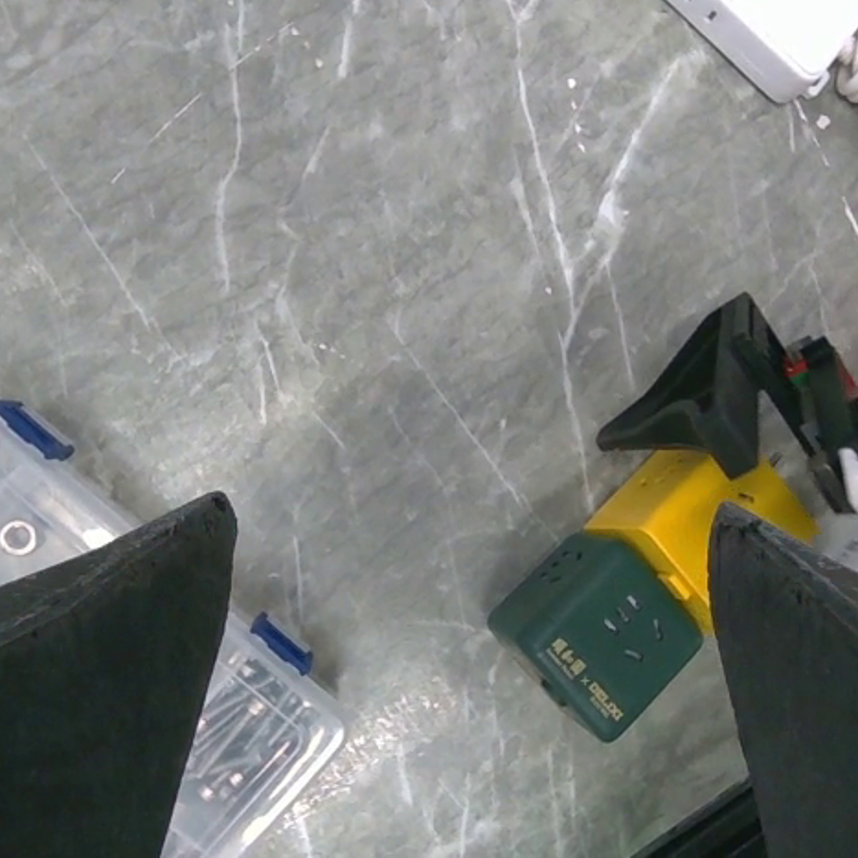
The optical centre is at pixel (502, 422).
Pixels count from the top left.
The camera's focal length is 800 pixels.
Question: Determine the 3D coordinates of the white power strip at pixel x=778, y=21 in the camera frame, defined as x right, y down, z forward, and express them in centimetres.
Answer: (12.1, -17.7, 34.7)

